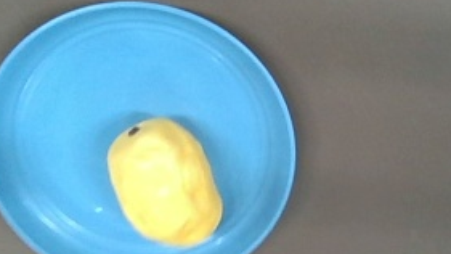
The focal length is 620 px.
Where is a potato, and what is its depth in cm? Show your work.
Pixel: (161, 184)
Edge pixels: (140, 123), (190, 248)
Size in the image = sqrt((190 - 140)**2 + (248 - 123)**2) = 135 px
Physical size ~ 8.6 cm
Depth = focal length * physical size / size in the image = 620 * 8.6 / 135 = 39.5 cm
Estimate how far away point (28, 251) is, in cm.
44.0
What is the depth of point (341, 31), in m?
0.37
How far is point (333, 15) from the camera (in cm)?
36.7
